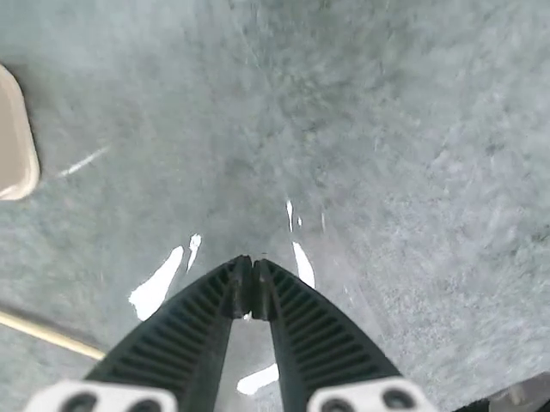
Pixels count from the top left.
<question>Estimate the distance between the camera and the spot at (520, 386). (Unit: cm) Reply in plain English.</question>
<answer>Maybe 27.6 centimeters.</answer>
<question>Please report the distance between the lens and the spot at (435, 22). (Unit: cm) Reply in plain English.</question>
<answer>Depth: 19.8 centimeters.</answer>
<question>Need depth of the spot at (161, 92) from the camera. (Unit: cm) Reply in plain English.</question>
<answer>Maybe 20.7 centimeters.</answer>
<question>Who is nearer to the camera, the spot at (157, 396) or the spot at (180, 109)? Reply in plain English.</question>
<answer>Looks like the spot at (157, 396).</answer>
<question>Give me the range from the camera to the spot at (179, 354). (Unit: cm) Reply in plain English.</question>
<answer>It's about 8.8 centimeters away.</answer>
<question>So how far is the spot at (157, 396) from the spot at (180, 109) (cm)? Reply in plain English.</question>
<answer>Around 16.6 centimeters, point to point.</answer>
<question>Range to the spot at (150, 307) (cm)? Reply in plain English.</question>
<answer>I'd say 24.9 centimeters.</answer>
